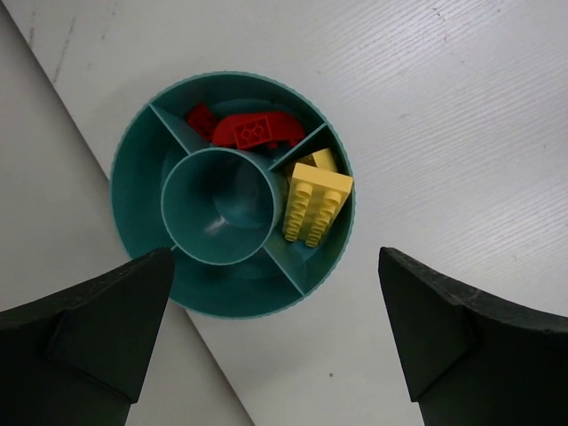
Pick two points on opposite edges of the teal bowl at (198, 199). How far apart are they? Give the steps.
Actual size ≈ 15.1 cm
Opposite edges: (147, 104), (321, 282)
Apparent size = √((321 − 147)² + (282 − 104)²) = 249 px
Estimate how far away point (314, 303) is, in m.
0.316
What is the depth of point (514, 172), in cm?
28.4
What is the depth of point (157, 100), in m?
0.206
